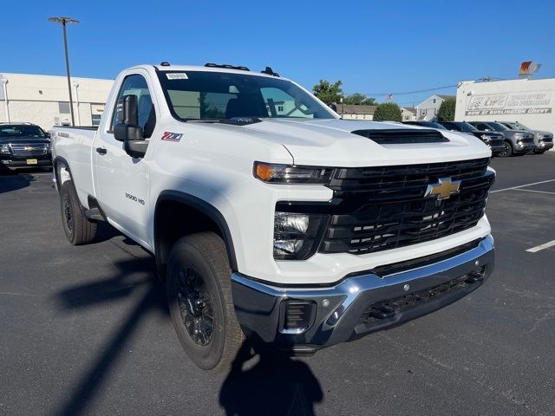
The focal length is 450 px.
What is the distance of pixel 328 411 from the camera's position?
256 centimetres

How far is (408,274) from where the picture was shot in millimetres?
2502

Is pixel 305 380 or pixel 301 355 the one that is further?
pixel 305 380

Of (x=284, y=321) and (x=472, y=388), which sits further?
(x=472, y=388)

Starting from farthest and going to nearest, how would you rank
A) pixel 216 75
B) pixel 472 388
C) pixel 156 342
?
pixel 216 75
pixel 156 342
pixel 472 388

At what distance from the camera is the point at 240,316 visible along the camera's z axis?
2.38m

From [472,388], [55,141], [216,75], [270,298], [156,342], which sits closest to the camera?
[270,298]

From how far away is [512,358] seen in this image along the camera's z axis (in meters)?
3.12

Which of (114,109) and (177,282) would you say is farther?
(114,109)

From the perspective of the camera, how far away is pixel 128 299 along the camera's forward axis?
4074 millimetres

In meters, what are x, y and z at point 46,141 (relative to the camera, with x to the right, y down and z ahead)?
(-7.12, -2.04, 13.84)

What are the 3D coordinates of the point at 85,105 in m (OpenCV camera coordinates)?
(-17.28, -9.25, 40.41)

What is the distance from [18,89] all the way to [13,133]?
27.2 meters

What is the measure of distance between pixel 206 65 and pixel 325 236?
271cm

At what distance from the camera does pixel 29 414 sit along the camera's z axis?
2.50 meters

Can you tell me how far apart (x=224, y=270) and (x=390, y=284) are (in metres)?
0.92

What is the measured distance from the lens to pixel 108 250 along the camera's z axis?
560cm

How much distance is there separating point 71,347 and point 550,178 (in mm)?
14134

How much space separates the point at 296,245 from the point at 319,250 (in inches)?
4.9

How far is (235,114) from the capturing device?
12.3 ft

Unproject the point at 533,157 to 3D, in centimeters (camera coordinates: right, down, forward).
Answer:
(1247, -247, 2186)

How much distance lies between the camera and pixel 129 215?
377cm

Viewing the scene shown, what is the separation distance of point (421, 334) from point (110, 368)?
227 cm
